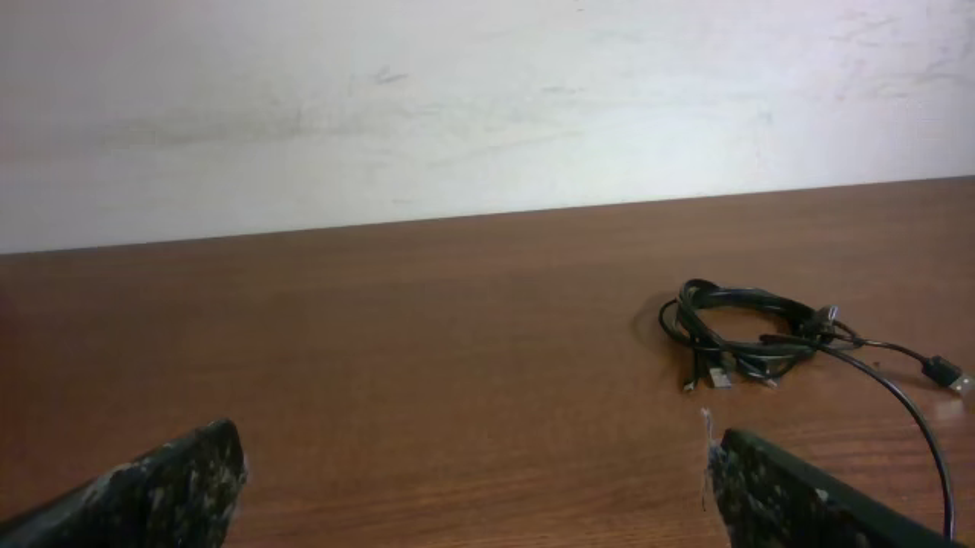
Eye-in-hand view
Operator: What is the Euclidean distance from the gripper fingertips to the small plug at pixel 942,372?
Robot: 38 cm
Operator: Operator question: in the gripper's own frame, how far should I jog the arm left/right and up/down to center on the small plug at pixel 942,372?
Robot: right 30 cm and down 13 cm
